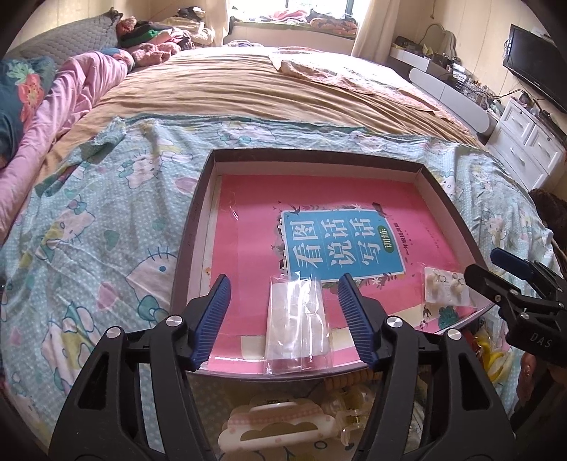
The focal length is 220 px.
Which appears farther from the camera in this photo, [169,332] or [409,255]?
[409,255]

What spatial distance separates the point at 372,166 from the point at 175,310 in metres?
0.28

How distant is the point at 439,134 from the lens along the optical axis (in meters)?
0.47

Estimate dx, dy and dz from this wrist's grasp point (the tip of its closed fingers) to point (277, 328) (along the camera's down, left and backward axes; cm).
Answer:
(3.3, 0.3, -0.4)

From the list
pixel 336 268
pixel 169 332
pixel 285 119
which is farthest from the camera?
pixel 285 119

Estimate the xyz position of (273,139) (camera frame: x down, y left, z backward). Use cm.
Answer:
(-13.8, 1.6, -32.8)

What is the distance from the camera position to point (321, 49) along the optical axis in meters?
1.93

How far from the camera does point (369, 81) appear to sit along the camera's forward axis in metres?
0.71

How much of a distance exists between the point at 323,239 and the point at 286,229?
37 millimetres

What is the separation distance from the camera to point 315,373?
10.6 cm

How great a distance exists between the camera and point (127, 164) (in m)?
0.27

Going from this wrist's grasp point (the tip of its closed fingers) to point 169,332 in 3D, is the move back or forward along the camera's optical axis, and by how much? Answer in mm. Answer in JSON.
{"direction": "back", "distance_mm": 66}

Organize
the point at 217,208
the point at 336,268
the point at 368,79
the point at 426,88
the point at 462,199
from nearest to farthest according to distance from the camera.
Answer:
1. the point at 336,268
2. the point at 217,208
3. the point at 462,199
4. the point at 368,79
5. the point at 426,88

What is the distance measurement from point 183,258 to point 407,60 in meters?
2.67

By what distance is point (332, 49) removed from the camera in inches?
75.86

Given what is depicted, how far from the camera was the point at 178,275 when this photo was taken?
0.14 metres

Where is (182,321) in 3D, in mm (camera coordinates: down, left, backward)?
(36, 38, -71)

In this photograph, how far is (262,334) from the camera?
0.498 ft

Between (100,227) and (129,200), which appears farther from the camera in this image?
(129,200)

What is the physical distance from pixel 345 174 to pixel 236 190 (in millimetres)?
143

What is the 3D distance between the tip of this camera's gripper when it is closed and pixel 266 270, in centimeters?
5.7

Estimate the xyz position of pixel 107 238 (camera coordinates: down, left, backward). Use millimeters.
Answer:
(14, 201, -190)

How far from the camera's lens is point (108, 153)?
0.28m

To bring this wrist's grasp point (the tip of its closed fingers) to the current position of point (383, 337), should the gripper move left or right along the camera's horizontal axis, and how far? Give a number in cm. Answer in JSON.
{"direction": "right", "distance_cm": 3.7}

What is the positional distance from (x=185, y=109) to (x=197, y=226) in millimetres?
364

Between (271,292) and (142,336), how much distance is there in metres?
0.11

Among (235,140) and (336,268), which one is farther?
(235,140)
